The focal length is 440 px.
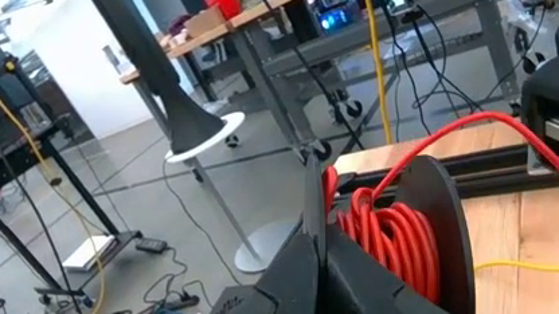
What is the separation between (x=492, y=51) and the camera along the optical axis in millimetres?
1917

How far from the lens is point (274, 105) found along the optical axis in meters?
2.65

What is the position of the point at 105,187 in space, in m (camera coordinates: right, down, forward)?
(-1.785, 0.313, 4.441)

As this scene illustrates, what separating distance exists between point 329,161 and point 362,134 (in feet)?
0.92

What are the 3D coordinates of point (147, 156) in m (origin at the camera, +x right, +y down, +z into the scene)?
(-1.462, -0.003, 4.805)

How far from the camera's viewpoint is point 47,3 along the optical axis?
5.52 meters

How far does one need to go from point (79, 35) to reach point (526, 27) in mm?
5234

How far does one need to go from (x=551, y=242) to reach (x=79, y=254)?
284.3 cm

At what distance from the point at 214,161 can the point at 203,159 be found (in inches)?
7.84

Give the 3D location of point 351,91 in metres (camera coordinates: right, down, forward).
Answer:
(0.523, -0.473, 3.207)

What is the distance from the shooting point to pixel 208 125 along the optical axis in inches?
73.80

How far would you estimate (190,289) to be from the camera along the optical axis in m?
2.13

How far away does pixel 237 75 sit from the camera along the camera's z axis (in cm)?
380.4

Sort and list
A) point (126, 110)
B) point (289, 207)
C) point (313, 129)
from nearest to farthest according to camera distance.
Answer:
point (289, 207) < point (313, 129) < point (126, 110)

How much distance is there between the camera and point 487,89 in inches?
84.53

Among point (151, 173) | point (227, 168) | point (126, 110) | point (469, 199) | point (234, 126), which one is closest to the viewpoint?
point (469, 199)

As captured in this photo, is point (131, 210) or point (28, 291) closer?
point (28, 291)

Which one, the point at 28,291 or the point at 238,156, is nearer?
the point at 28,291

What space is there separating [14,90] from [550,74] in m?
2.65

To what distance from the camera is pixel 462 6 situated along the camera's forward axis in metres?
1.82

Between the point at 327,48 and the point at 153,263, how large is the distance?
1586mm

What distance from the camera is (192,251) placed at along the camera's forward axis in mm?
2471

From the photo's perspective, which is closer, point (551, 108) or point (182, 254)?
point (551, 108)
